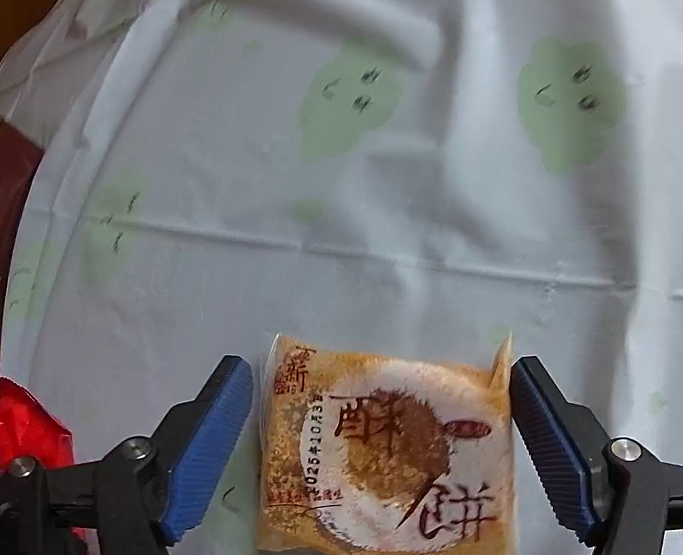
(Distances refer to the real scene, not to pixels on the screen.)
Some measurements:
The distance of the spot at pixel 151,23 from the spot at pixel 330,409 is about 32.3 centimeters.
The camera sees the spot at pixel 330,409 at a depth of 11.8 centimeters.
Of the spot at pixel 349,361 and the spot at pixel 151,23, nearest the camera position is the spot at pixel 349,361.
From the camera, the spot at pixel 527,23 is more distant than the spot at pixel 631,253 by 3.8 centimeters.
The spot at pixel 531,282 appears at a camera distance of 12.6 centimeters.
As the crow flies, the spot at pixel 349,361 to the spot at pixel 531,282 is 6.2 centimeters.
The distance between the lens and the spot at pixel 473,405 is 10.1 centimeters.
